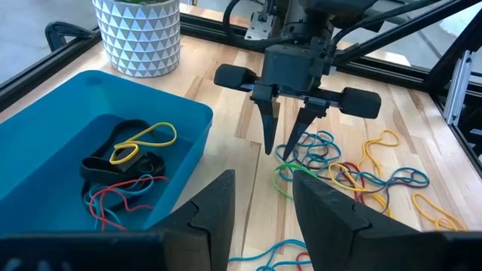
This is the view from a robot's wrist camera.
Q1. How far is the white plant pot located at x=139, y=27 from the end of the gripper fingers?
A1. 35.7 cm away.

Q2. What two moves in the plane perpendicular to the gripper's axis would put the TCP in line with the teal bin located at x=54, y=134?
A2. You'd move 24.1 cm left and 4.1 cm down.

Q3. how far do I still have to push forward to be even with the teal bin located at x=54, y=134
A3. Still 18.1 cm.

